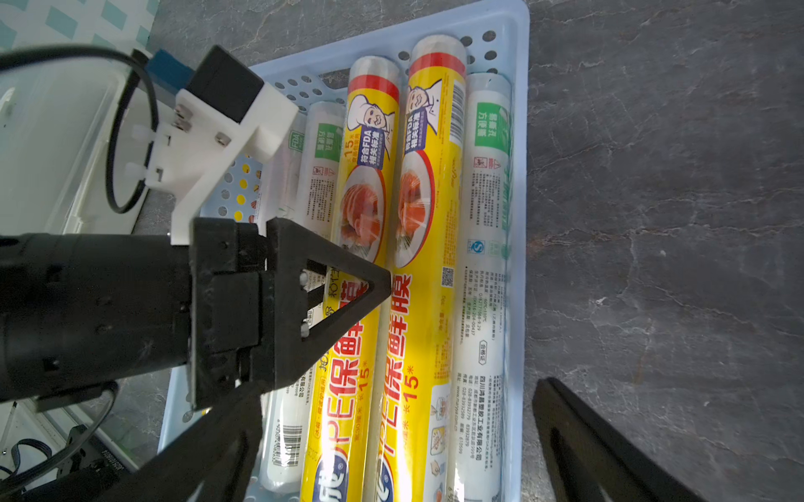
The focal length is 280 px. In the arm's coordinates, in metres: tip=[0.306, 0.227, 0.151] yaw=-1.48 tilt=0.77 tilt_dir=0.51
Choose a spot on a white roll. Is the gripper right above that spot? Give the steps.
White roll: at (478, 323)
Going straight down, the gripper lands at: (442, 368)
Offset right in the picture ≈ 0.018 m
Offset up in the picture ≈ 0.022 m
Picture right, in the arm's axes = (cos(yaw), sin(yaw)) = (cos(-1.48), sin(-1.48)) = (0.091, -0.996)
Picture up, in the arm's axes = (-sin(yaw), cos(yaw)) = (0.996, 0.091)
Move = offset right · picture right + offset up · picture up = 0.018 · (0.091, -0.996) + 0.022 · (0.996, 0.091) = (0.024, -0.016) m
New position = tip + move = (0.306, 0.227) + (0.024, -0.016) = (0.330, 0.211) m
Length of the move = √(0.024² + (-0.016)²) = 0.029 m
Lined up (within 0.02 m)? 0.029 ≥ 0.02, so no
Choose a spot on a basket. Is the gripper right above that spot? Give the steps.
Basket: at (490, 25)
Going straight down, the gripper lands at: (442, 368)
Offset right in the picture ≈ 0.039 m
Offset up in the picture ≈ 0.192 m
Picture right, in the arm's axes = (cos(yaw), sin(yaw)) = (cos(-1.48), sin(-1.48)) = (0.091, -0.996)
Picture up, in the arm's axes = (-sin(yaw), cos(yaw)) = (0.996, 0.091)
Move = offset right · picture right + offset up · picture up = 0.039 · (0.091, -0.996) + 0.192 · (0.996, 0.091) = (0.195, -0.021) m
New position = tip + move = (0.306, 0.227) + (0.195, -0.021) = (0.501, 0.206) m
Length of the move = √(0.195² + (-0.021)²) = 0.196 m
Lined up (within 0.02 m)? 0.196 ≥ 0.02, so no
